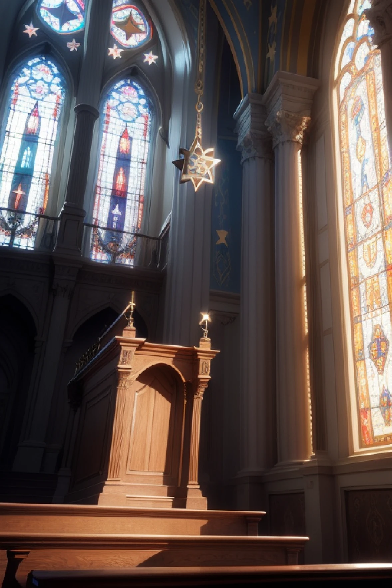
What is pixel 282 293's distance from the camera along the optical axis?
7.37 meters

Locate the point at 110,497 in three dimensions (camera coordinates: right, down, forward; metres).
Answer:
(-0.72, 1.72, 4.56)

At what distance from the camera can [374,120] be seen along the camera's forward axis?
21.7 ft

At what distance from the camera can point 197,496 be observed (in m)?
4.84

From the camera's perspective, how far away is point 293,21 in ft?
27.0

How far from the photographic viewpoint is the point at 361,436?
5984 mm

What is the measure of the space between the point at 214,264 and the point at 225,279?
0.37m

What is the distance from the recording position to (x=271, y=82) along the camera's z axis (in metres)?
8.20

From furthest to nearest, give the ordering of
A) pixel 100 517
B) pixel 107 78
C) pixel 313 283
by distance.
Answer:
pixel 107 78 → pixel 313 283 → pixel 100 517

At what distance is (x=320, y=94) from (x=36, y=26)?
889 centimetres

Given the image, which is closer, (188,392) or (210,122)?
(188,392)

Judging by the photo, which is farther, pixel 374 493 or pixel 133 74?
pixel 133 74

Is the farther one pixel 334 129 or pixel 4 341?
pixel 4 341

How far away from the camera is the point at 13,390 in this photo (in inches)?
445

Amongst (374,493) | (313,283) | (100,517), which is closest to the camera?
(100,517)

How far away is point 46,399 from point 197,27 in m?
8.41

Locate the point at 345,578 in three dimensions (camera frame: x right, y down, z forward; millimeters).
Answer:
(561, 1071, 2023)

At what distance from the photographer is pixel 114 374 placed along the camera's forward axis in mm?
5219

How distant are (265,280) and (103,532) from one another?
4758 millimetres

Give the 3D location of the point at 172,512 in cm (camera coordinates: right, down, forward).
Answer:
(-19, 176, 433)

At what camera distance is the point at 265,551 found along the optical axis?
12.8 ft

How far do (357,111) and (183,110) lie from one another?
218 inches

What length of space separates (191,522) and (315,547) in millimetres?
2126
